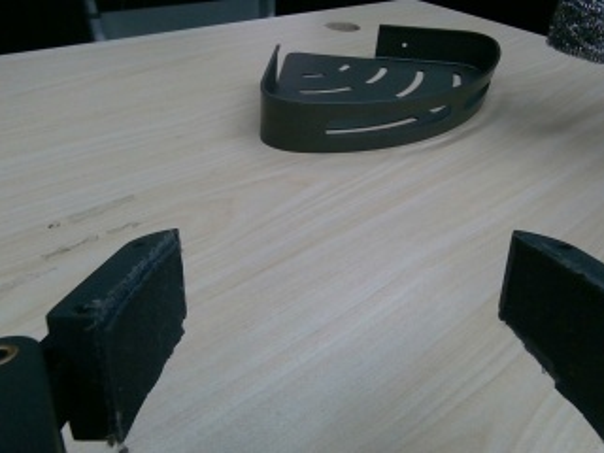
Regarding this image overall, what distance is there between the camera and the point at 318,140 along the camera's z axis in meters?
0.308

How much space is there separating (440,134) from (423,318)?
197 mm

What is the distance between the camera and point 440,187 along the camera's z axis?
0.288m

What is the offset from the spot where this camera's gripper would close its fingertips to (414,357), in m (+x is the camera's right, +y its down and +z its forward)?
(0.040, 0.053, 0.073)

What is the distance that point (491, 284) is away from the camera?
223 millimetres

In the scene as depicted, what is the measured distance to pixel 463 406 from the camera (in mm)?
170

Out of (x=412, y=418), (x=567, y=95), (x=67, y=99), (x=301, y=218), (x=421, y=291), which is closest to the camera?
(x=412, y=418)

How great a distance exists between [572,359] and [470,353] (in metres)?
0.120

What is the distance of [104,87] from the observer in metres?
0.383

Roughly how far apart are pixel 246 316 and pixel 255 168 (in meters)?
0.128

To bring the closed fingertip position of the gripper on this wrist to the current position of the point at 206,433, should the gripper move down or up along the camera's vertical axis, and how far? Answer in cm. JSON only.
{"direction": "down", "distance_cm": 7.3}

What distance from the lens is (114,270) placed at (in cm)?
7.9

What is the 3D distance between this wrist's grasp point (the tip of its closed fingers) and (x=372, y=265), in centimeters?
12.0

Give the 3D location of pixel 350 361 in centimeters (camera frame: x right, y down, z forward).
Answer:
(2.2, 6.1, 18.4)

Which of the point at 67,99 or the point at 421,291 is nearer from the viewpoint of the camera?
the point at 421,291

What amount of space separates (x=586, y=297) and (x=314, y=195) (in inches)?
8.20

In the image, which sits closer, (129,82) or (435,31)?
(129,82)

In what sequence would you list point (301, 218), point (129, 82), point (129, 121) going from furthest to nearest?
point (129, 82), point (129, 121), point (301, 218)

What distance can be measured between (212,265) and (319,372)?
0.276 feet

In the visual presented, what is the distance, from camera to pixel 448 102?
335 millimetres

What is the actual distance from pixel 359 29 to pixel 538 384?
508mm

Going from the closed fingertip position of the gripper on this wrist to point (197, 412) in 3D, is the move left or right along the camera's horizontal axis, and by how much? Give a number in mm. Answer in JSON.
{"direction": "left", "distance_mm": 53}

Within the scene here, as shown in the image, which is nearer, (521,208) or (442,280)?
(442,280)

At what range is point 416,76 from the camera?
44.0 cm

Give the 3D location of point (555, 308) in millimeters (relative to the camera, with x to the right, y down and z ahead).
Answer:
(51, 17, 81)

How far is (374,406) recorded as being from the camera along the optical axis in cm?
16.9

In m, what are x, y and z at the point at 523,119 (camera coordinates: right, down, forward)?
(0.206, -0.099, 0.376)
